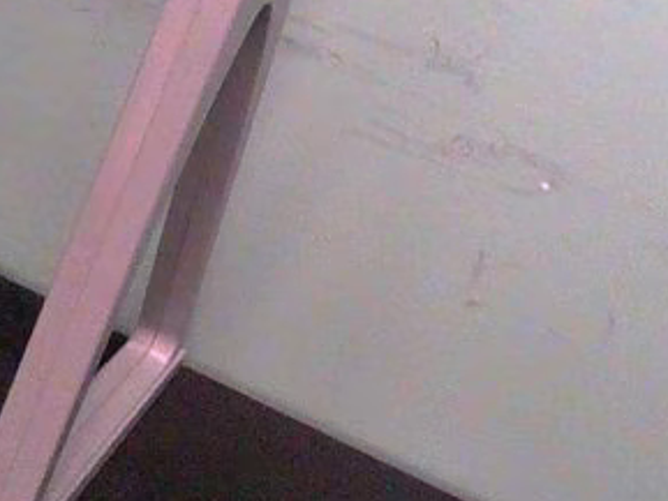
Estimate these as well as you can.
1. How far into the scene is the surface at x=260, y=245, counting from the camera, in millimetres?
Roughly 424 millimetres
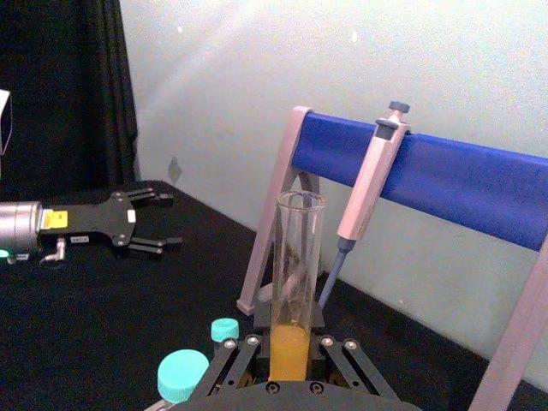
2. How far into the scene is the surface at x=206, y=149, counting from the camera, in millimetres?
Roughly 745 millimetres
